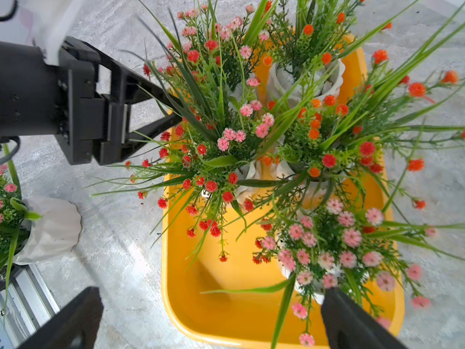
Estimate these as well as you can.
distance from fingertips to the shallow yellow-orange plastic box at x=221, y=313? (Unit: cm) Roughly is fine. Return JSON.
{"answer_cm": 25}
